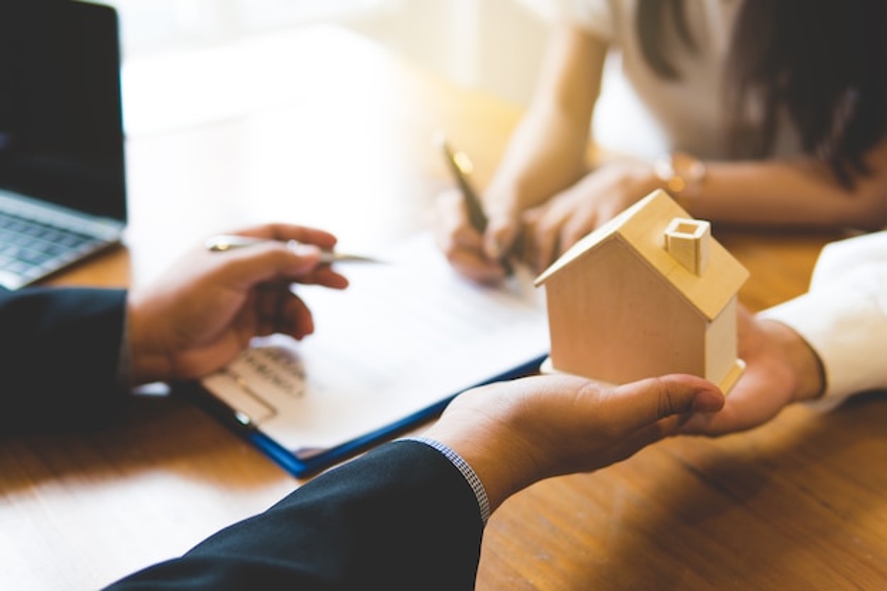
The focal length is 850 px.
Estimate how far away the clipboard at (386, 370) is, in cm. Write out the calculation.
Opposite edges: (223, 422), (509, 287)
Real span ≈ 29.6 cm
Span in the image = √((509 − 223)² + (422 − 287)²) = 316 px
Depth = focal length × real span ÷ span in the image = 850 × 29.6 ÷ 316 = 79.6 cm
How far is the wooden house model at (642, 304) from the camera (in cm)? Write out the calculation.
Opposite edges: (535, 280), (746, 280)
Real span ≈ 14.9 cm
Span in the image = 746 − 535 = 211 px
Depth = focal length × real span ÷ span in the image = 850 × 14.9 ÷ 211 = 60.0 cm
